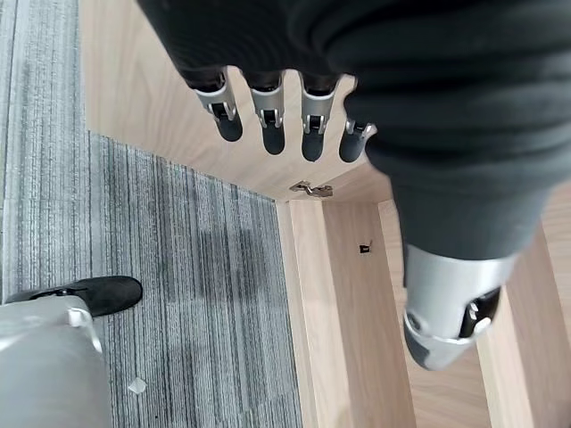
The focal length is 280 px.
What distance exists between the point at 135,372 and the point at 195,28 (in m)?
0.590

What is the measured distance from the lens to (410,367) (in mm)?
775

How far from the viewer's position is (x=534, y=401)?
0.381 m

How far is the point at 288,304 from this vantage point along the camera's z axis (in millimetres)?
688

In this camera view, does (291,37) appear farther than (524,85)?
Yes

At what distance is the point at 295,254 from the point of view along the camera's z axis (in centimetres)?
66.6

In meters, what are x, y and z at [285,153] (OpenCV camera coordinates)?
(-0.010, -0.135, 0.494)

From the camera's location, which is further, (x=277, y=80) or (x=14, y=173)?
(x=14, y=173)

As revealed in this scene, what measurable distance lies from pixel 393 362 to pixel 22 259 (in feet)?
2.779

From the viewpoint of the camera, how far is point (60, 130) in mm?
502

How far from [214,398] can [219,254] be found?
0.964ft

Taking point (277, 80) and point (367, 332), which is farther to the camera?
point (367, 332)

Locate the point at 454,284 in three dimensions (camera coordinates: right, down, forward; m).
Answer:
(0.042, 0.014, 0.073)

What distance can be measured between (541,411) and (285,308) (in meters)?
0.485

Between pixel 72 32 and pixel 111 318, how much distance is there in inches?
21.80

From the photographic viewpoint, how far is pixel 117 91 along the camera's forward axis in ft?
1.285

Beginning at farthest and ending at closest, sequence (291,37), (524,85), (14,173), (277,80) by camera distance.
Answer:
(14,173) > (277,80) > (291,37) > (524,85)

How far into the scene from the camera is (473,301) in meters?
0.074

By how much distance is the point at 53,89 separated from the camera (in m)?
0.507

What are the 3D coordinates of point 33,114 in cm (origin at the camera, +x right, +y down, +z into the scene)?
(-44.9, -20.1, 48.4)

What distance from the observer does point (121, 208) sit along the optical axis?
535 millimetres

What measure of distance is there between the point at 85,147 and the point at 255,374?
575mm

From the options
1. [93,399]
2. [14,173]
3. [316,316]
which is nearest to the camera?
[93,399]
